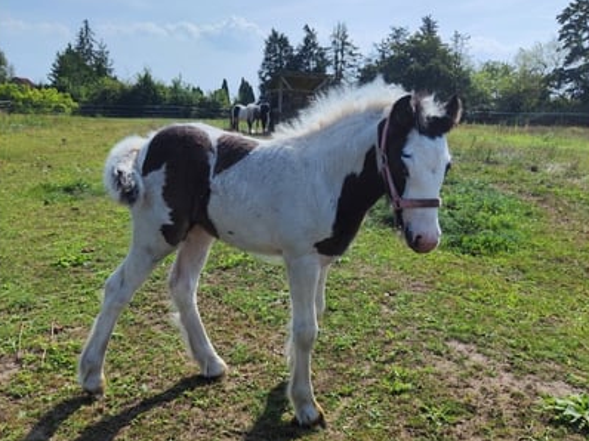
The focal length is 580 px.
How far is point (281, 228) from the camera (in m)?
1.67
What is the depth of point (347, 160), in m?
1.62
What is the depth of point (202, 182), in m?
1.75
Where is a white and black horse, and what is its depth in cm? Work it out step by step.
Position in the image: (273, 207)
Edge pixels: (80, 355), (459, 119)
Size in pixels = sqrt((459 - 80)^2 + (355 - 119)^2) = 446 px
Real size ≈ 132.0 cm
Depth = focal length * real size / size in pixels = 580 * 132.0 / 446 = 171.7 cm
